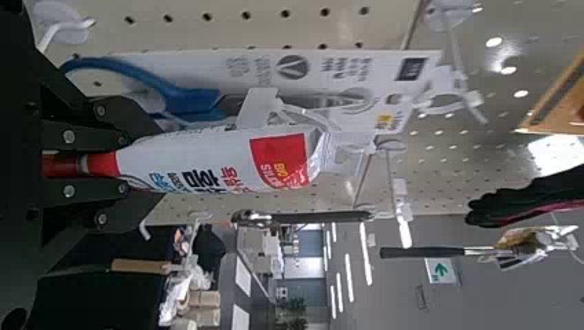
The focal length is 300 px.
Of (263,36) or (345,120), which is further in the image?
(263,36)

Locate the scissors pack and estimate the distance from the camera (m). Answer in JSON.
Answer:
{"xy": [296, 73], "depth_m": 0.160}

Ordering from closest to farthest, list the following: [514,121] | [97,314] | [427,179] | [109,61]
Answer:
[109,61] < [514,121] < [427,179] < [97,314]

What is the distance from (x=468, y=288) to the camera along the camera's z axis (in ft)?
7.668

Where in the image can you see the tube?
(227,161)

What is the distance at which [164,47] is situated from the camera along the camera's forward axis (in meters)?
0.239

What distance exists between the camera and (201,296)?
147.5 cm

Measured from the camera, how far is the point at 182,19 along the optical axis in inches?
8.67

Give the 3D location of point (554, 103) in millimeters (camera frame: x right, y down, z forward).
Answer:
(163, -41, 185)

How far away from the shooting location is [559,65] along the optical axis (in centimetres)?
26.1

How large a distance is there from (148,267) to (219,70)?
1.387 feet

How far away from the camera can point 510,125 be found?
12.97 inches

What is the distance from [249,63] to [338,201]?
0.358 m

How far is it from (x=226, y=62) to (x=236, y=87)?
17 mm

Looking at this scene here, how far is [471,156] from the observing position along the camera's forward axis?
0.381 metres

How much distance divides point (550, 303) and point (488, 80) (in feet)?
7.004

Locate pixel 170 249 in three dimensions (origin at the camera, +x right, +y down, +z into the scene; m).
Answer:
(-0.547, 0.360, 1.317)

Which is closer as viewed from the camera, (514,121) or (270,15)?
(270,15)

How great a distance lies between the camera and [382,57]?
0.150m
